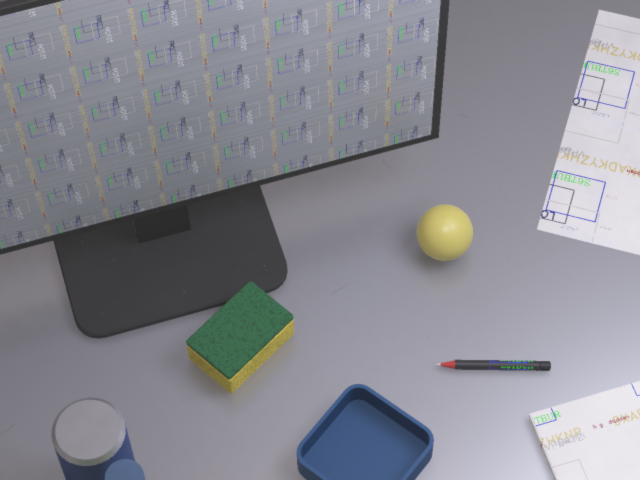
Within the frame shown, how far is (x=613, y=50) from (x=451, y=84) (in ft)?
0.603

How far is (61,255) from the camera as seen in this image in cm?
175.8

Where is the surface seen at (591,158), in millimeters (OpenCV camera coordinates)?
(285, -86, 1821)

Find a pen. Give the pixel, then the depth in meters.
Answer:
(497, 365), 1.689 meters

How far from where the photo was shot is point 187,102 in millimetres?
1569

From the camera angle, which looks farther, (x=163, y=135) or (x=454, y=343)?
(x=454, y=343)

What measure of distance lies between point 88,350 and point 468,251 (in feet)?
1.299

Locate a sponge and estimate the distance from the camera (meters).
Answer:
(240, 337), 1.677 meters

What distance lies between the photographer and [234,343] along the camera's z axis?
1673 mm

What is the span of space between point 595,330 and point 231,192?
1.266ft

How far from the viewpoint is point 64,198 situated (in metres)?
1.638

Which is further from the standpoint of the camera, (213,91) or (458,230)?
(458,230)

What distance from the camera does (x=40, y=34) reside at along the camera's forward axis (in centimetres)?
142.9

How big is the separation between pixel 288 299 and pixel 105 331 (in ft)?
0.607

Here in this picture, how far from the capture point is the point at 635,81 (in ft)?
6.139

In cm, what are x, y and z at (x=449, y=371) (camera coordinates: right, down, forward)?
(12.7, 12.9, 169.6)

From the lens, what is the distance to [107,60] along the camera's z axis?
58.42 inches

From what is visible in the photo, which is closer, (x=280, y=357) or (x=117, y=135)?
(x=117, y=135)

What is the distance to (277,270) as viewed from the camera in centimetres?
174.6
